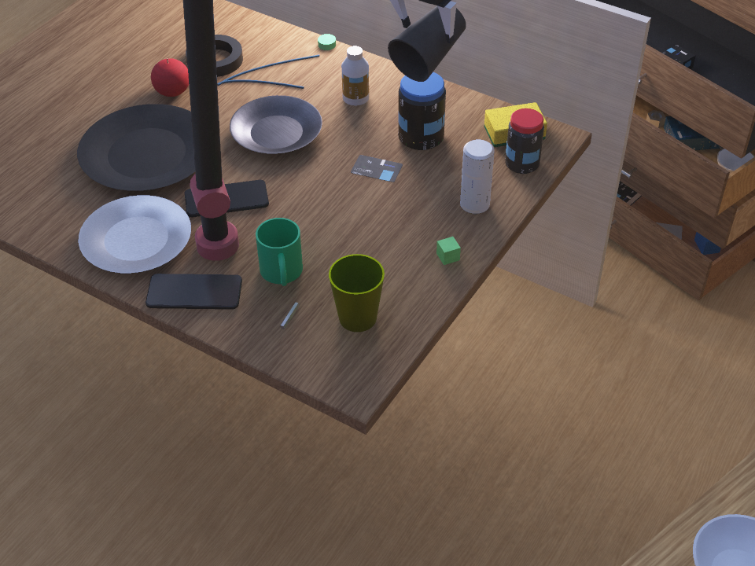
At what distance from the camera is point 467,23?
2450 millimetres

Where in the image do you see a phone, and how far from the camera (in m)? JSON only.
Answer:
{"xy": [194, 291], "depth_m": 1.923}

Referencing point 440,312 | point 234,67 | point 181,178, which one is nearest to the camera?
point 440,312

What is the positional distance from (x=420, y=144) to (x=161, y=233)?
509mm

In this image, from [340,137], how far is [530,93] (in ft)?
1.638

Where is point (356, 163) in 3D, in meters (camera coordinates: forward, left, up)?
(2.155, 0.039, 0.224)

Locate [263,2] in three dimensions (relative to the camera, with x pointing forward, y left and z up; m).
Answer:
(2.748, 0.272, 0.668)

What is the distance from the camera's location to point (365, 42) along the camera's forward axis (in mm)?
2649

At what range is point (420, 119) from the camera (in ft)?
6.954

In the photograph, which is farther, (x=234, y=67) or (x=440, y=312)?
(x=234, y=67)

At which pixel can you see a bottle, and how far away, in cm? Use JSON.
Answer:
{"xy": [355, 77], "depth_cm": 222.7}

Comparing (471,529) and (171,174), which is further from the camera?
(471,529)

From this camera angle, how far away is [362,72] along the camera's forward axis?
2223mm

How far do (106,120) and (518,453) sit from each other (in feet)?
3.643

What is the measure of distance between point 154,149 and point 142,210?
0.567 feet

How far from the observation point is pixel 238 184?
6.909ft

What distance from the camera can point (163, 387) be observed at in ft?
8.652

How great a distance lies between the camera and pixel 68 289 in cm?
285.1

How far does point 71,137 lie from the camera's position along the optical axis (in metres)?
2.214
